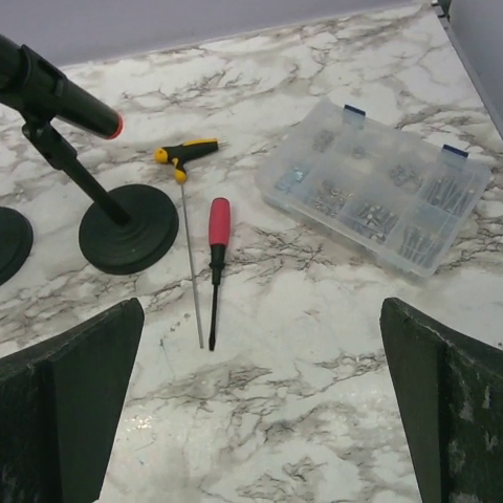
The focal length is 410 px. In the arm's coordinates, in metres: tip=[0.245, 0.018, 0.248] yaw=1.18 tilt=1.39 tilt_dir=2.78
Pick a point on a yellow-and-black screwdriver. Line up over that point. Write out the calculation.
Yellow-and-black screwdriver: at (183, 152)
Where the gripper would land: (303, 411)
Gap right in the picture ≈ -0.130 m
Gap up in the picture ≈ 0.295 m
Picture right, in the arm's axes = (cos(yaw), sin(yaw)) = (cos(1.18), sin(1.18)) = (0.381, 0.925)
Picture up, in the arm's axes = (-sin(yaw), cos(yaw)) = (-0.925, 0.381)
Move = gap right × picture right + gap up × picture up = -0.130 × (0.381, 0.925) + 0.295 × (-0.925, 0.381) = (-0.322, -0.008) m
Target = tip + move = (0.245, 0.018) + (-0.322, -0.008) = (-0.077, 0.010) m
Distance to move = √((-0.322)² + (-0.008)²) = 0.322 m
Lined up to begin with (within 0.02 m)? 0.322 ≥ 0.02, so no
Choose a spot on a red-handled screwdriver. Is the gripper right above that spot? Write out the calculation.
Red-handled screwdriver: at (219, 220)
Where the gripper would land: (303, 411)
Gap right in the picture ≈ -0.079 m
Gap up in the picture ≈ 0.189 m
Picture right, in the arm's axes = (cos(yaw), sin(yaw)) = (cos(1.18), sin(1.18)) = (0.381, 0.925)
Picture up, in the arm's axes = (-sin(yaw), cos(yaw)) = (-0.925, 0.381)
Move = gap right × picture right + gap up × picture up = -0.079 × (0.381, 0.925) + 0.189 × (-0.925, 0.381) = (-0.205, -0.001) m
Target = tip + move = (0.245, 0.018) + (-0.205, -0.001) = (0.040, 0.017) m
Distance to move = √((-0.205)² + (-0.001)²) = 0.205 m
Lined up (within 0.02 m)? 0.205 ≥ 0.02, so no
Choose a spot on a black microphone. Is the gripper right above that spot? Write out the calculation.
Black microphone: at (12, 73)
Where the gripper would land: (303, 411)
Gap right in the picture ≈ -0.174 m
Gap up in the picture ≈ 0.187 m
Picture right, in the arm's axes = (cos(yaw), sin(yaw)) = (cos(1.18), sin(1.18)) = (0.381, 0.925)
Picture up, in the arm's axes = (-sin(yaw), cos(yaw)) = (-0.925, 0.381)
Move = gap right × picture right + gap up × picture up = -0.174 × (0.381, 0.925) + 0.187 × (-0.925, 0.381) = (-0.239, -0.090) m
Target = tip + move = (0.245, 0.018) + (-0.239, -0.090) = (0.006, -0.072) m
Distance to move = √((-0.239)² + (-0.090)²) = 0.255 m
Lined up (within 0.02 m)? 0.255 ≥ 0.02, so no
